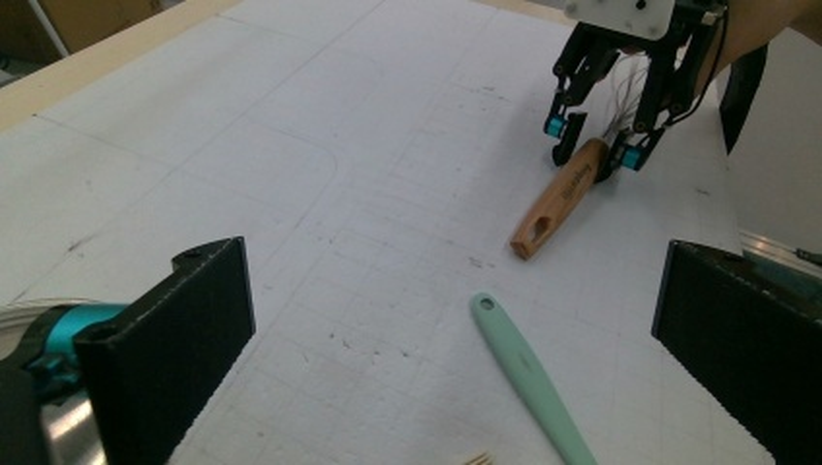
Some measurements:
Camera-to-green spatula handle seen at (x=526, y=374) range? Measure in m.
0.209 meters.
